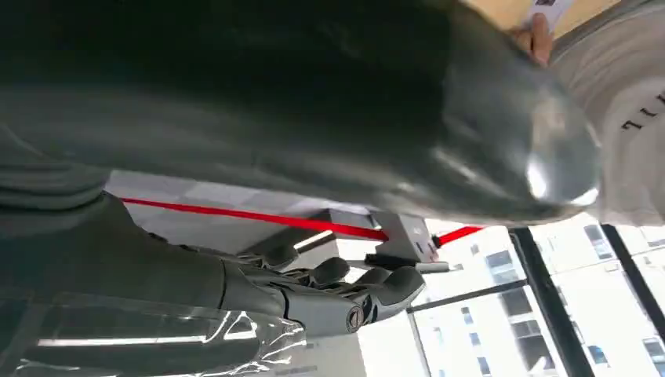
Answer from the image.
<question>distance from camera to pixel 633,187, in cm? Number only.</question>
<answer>68.3</answer>
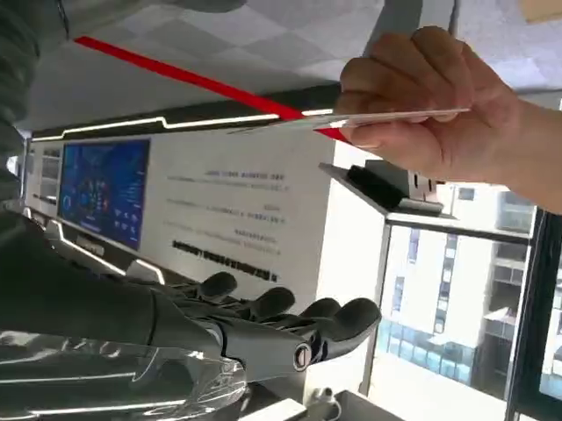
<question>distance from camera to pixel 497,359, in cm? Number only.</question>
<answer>316.8</answer>
